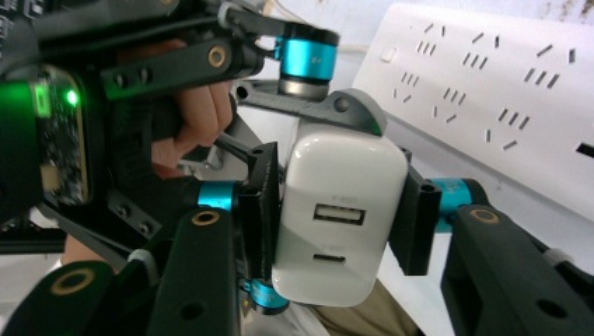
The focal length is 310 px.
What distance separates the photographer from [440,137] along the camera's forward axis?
0.698 ft

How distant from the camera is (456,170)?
9.00 inches

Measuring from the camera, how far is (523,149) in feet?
0.564

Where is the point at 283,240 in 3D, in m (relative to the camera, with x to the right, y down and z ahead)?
(-0.004, 0.024, 0.100)

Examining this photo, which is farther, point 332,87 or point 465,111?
point 332,87

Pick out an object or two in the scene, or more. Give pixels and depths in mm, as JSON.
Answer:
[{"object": "white rounded-square USB charger block", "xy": [339, 216], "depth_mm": 96}, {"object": "long white plastic power strip", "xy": [491, 90], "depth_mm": 191}]

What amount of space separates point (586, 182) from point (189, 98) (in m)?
0.196

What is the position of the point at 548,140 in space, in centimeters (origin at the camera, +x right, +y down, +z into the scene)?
(13.6, -1.5, 16.3)

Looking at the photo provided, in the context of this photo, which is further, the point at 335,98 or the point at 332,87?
the point at 332,87

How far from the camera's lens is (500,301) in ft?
0.199

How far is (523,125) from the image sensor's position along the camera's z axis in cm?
17.4

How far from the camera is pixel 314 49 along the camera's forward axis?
6.8 centimetres

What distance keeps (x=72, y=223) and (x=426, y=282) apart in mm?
231

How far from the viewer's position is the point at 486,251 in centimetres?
7.1

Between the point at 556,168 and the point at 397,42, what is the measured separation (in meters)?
0.152

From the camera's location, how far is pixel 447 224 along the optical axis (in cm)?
10.1

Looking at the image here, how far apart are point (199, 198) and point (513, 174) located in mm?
173

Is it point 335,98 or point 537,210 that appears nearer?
point 335,98
